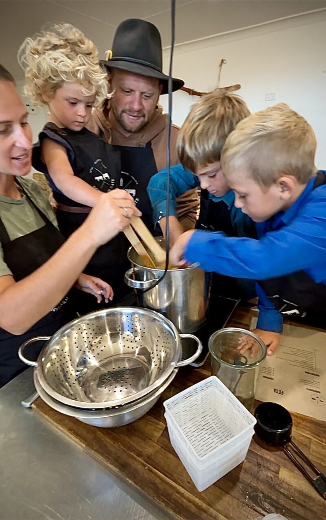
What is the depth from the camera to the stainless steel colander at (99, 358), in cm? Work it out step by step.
Edges: (53, 399), (194, 336)
Real size parallel to the image plane ≈ 31.3 cm
Apparent size = √((194 - 53)² + (399 - 336)²) = 154 px
Focal length ≈ 300 px
Distance from the camera = focal length × real size / apparent size = 300 × 31.3 / 154 = 61.0 cm
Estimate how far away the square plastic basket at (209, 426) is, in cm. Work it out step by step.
Edges: (187, 388), (234, 468)
Real size parallel to the image plane ≈ 13.7 cm
Apparent size = √((234 - 187)² + (468 - 388)²) = 93 px
Distance from the camera = focal length × real size / apparent size = 300 × 13.7 / 93 = 44.2 cm
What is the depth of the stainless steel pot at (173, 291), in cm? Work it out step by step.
Edges: (124, 278), (208, 304)
Real size parallel to the image plane ≈ 19.4 cm
Apparent size = √((208 - 124)² + (304 - 278)²) = 88 px
Distance from the camera = focal length × real size / apparent size = 300 × 19.4 / 88 = 66.1 cm
